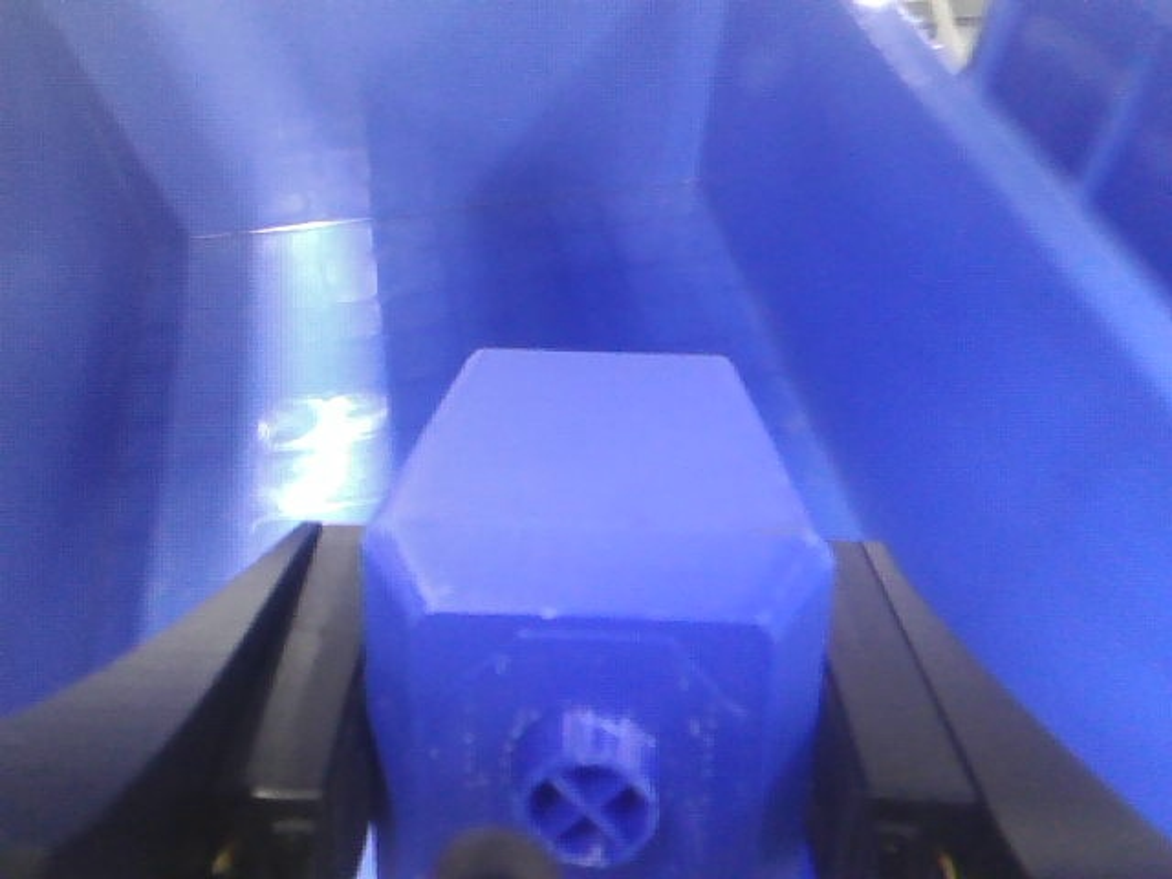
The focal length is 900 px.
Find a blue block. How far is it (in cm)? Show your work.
Pixel: (599, 566)
Opposite edges: (368, 614), (826, 614)
Size in the image = 826 − 368 = 458 px
Physical size ≈ 4.2 cm
Depth = focal length × physical size ÷ size in the image = 900 × 4.2 ÷ 458 = 8.3 cm
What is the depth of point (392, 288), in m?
0.469
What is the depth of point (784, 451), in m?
0.397
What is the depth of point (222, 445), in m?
0.404
